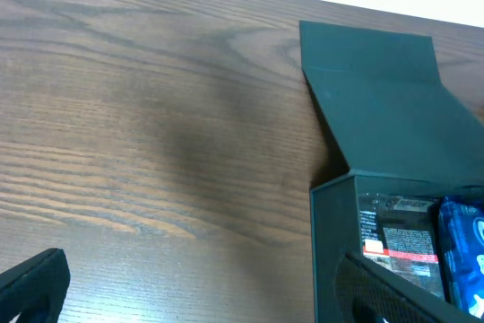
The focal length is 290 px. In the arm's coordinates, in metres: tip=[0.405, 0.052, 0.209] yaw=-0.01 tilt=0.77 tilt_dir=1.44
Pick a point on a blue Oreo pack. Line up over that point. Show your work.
Blue Oreo pack: pixel (461, 218)
Spot straight below the gripper: (173, 258)
Error right in the picture: about 0.299 m
Error up in the picture: about 0.042 m
Picture right, in the arm's axes = (cos(yaw), sin(yaw)) = (cos(-0.01), sin(-0.01)) = (1.000, -0.010)
Picture up, in the arm's axes = (-sin(yaw), cos(yaw)) = (0.010, 1.000)
Move = error right * picture right + error up * picture up = 0.299 * (1.000, -0.010) + 0.042 * (0.010, 1.000) = (0.299, 0.039) m
Goal = tip + move = (0.405, 0.052) + (0.299, 0.039) = (0.704, 0.091) m
Distance to move = sqrt(0.299^2 + 0.039^2) = 0.302 m
Lined up before moving (within 0.02 m)? 0.302 >= 0.02, so no
